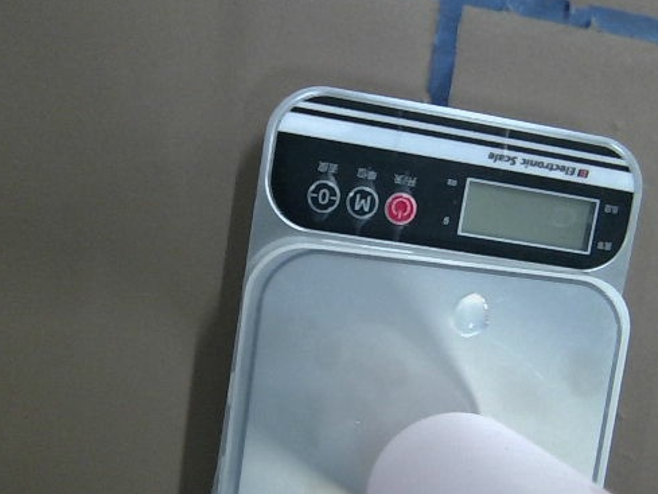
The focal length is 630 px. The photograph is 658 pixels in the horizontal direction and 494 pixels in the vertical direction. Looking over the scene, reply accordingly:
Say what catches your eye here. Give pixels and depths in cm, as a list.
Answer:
- small drop [471, 312]: 22.7 cm

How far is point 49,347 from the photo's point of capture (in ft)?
0.79

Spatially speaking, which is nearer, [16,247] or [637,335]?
[16,247]

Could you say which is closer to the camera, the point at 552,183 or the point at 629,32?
the point at 552,183

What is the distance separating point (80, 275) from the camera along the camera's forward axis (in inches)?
9.52

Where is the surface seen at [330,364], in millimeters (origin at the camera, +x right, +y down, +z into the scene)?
(0, 42, 223)

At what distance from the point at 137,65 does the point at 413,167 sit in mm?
111

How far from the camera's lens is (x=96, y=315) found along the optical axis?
0.24 m

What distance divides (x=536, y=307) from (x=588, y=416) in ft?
0.16

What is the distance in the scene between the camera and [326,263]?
0.720 feet

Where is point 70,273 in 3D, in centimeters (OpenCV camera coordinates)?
(-9.9, 1.0, 24.1)

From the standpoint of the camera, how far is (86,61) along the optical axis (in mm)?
237

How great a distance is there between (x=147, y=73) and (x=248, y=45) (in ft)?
0.13

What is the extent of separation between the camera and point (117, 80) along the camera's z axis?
9.40 inches

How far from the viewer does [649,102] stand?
0.26 metres

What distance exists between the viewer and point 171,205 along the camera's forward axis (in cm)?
24.5

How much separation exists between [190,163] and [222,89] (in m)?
0.03

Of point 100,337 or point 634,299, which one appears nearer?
point 100,337
